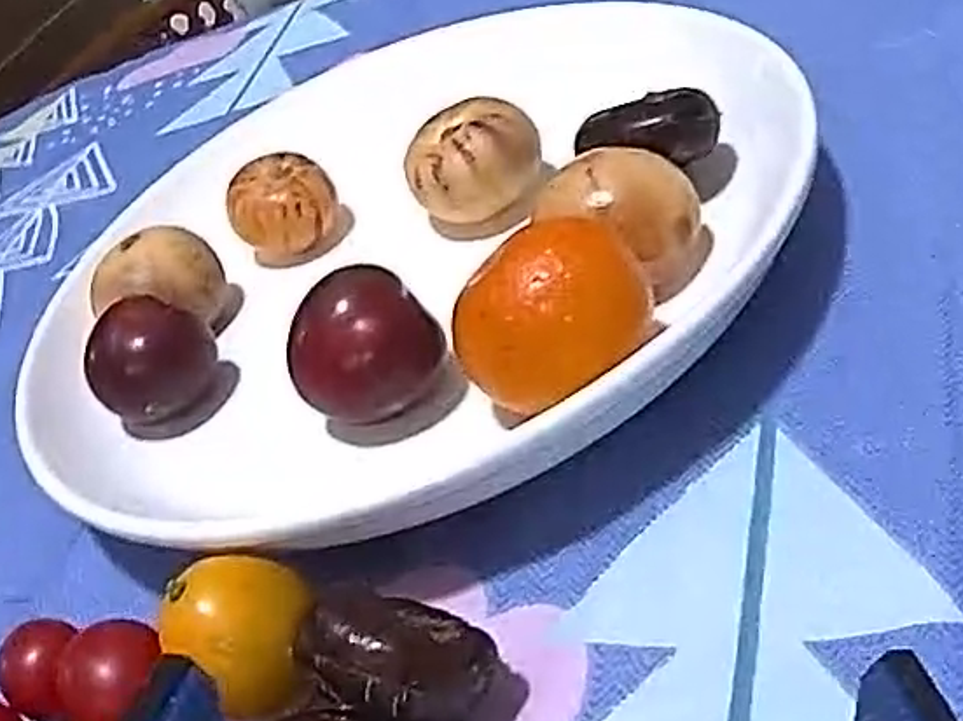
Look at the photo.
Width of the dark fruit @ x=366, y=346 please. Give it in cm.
roughly 3.7 centimetres

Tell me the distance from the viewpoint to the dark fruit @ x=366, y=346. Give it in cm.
roughly 25.8 centimetres

